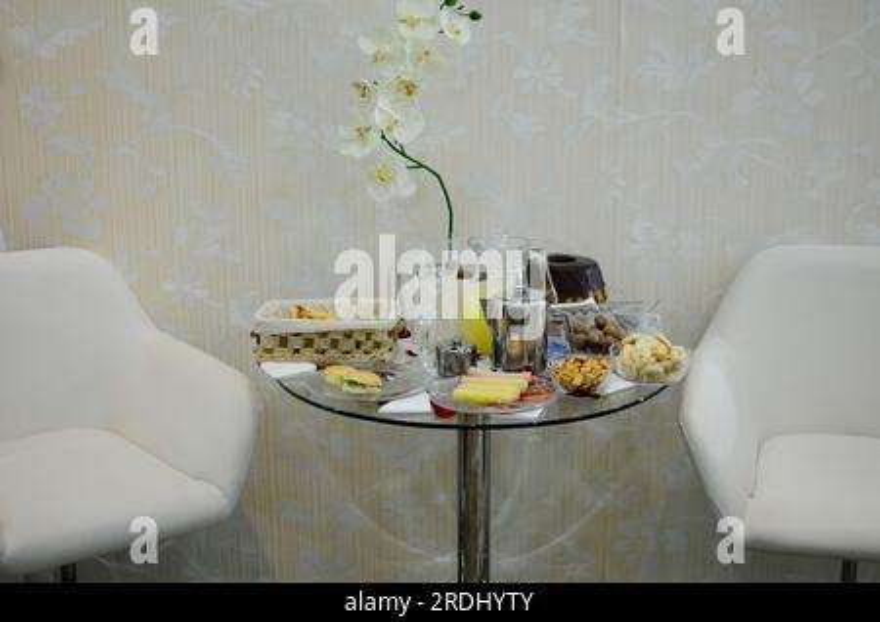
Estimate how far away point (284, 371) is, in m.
2.177
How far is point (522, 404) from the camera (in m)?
1.918
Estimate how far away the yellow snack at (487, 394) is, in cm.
191.9
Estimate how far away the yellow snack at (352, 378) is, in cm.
200.6
